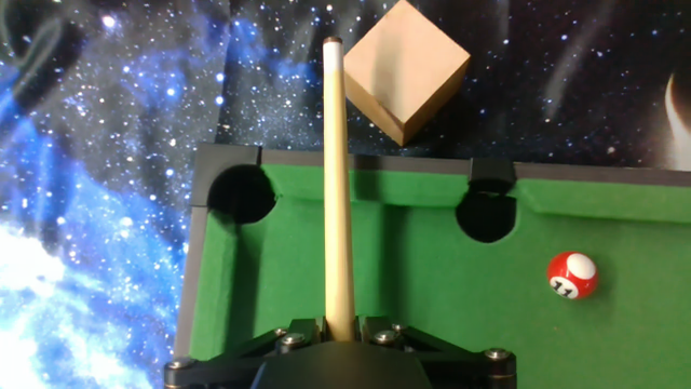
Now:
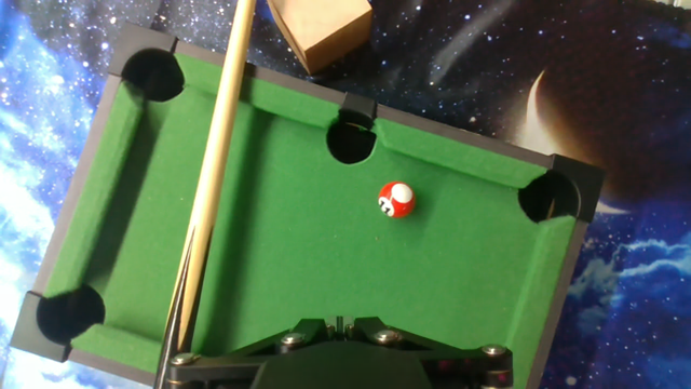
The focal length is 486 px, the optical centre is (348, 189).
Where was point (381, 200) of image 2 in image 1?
[555, 281]
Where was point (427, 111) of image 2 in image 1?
[554, 154]
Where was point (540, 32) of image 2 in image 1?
[654, 33]
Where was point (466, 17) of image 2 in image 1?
[564, 38]
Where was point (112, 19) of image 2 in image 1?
[172, 142]
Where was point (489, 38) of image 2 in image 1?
[599, 53]
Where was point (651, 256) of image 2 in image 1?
out of view
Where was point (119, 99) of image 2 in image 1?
[210, 234]
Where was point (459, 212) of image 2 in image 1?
[650, 270]
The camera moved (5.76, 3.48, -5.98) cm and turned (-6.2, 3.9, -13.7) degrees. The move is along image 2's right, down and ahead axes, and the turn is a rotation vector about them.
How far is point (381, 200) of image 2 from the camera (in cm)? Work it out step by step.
In image 1: (555, 281)
Lens distortion: small
Corrected for the turn = (555, 281) rotated by (6.2, -3.9, 13.7) degrees = (494, 267)
Parallax in x = 494 - 381 = 113 px
Pixels from centre = 494 - 348 = 146 px
Depth = (focal length · move right - pixels from centre · move ahead) / parallax = (486 · 5.76 - 146 · (-5.98)) / 113 = (2799.36 - (-873.08)) / 113 = 3672.44 / 113 = 32.5 cm
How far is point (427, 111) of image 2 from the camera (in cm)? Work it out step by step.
In image 1: (554, 154)
Lens distortion: small
Corrected for the turn = (554, 154) rotated by (6.2, -3.9, 13.7) degrees = (526, 148)
Parallax in x = 526 - 427 = 99 px
Pixels from centre = 526 - 348 = 178 px
Depth = (focal length · move right - pixels from centre · move ahead) / parallax = (486 · 5.76 - 178 · (-5.98)) / 99 = (2799.36 - (-1064.44)) / 99 = 3863.8 / 99 = 39.0 cm
